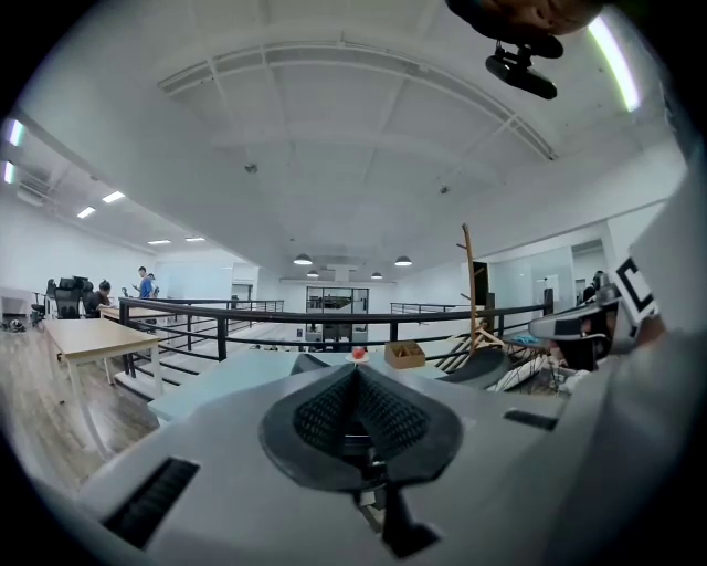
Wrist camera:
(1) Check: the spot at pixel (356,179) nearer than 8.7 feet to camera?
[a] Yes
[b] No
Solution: b
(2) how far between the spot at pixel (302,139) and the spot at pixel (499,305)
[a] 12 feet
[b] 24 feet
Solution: b
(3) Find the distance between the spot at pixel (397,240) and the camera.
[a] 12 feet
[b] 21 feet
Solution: b
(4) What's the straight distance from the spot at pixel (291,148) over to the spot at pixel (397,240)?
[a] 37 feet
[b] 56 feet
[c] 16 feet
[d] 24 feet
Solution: c
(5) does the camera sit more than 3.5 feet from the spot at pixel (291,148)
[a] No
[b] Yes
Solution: b
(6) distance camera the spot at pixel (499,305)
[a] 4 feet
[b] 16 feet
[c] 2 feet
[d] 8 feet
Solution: b
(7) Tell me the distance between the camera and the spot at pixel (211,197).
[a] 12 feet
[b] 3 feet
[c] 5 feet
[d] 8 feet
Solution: d
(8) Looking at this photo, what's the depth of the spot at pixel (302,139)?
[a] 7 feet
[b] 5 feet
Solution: a
